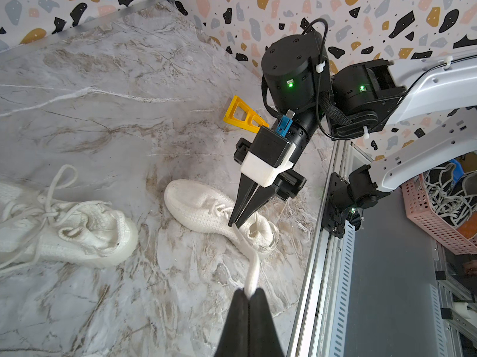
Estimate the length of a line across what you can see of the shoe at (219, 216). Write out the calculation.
Real size ≈ 22.8 cm
Edge pixels: (165, 191), (276, 243)
Size in pixels = √((276 - 165)² + (243 - 191)²) = 123 px
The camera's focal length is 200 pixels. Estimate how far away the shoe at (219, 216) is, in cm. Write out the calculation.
Distance from the camera = focal length · real size / size in pixels = 200 · 22.8 / 123 = 37.1 cm
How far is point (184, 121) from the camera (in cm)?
47.8
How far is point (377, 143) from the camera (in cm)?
77.0
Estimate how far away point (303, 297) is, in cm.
43.9
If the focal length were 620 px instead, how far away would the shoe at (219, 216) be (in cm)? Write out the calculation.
Distance from the camera = focal length · real size / size in pixels = 620 · 22.8 / 123 = 114.9 cm
